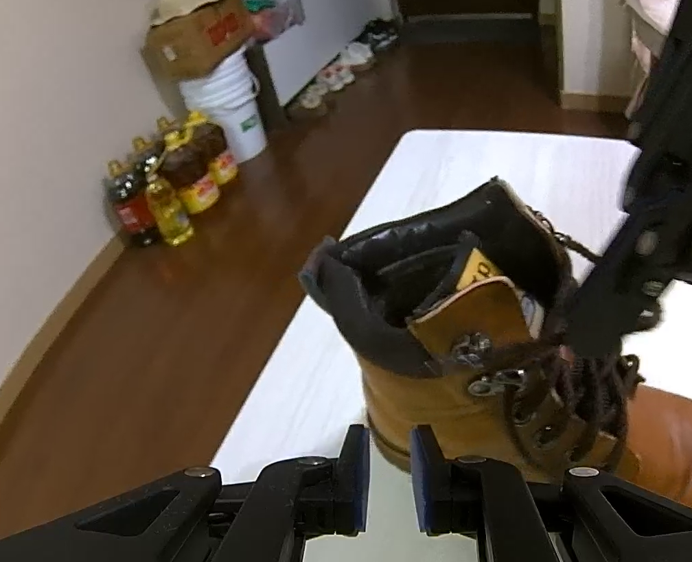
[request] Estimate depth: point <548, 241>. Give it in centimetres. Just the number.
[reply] 23.3
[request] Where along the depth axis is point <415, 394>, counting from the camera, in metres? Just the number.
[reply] 0.225
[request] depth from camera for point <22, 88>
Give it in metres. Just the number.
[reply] 1.417
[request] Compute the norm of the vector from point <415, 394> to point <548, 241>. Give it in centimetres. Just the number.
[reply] 9.7
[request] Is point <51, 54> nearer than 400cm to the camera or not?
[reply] Yes.
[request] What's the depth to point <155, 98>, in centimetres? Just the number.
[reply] 202.6
